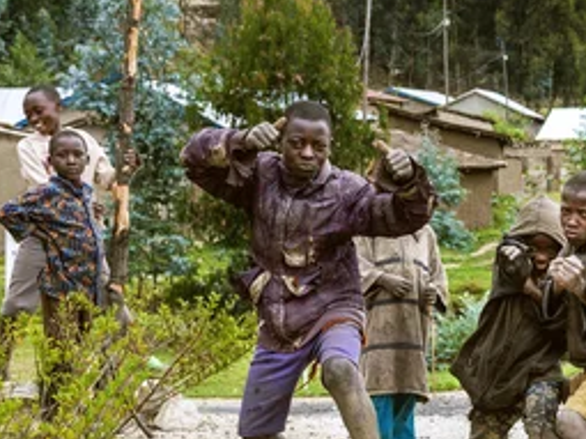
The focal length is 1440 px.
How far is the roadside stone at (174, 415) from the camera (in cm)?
954.7
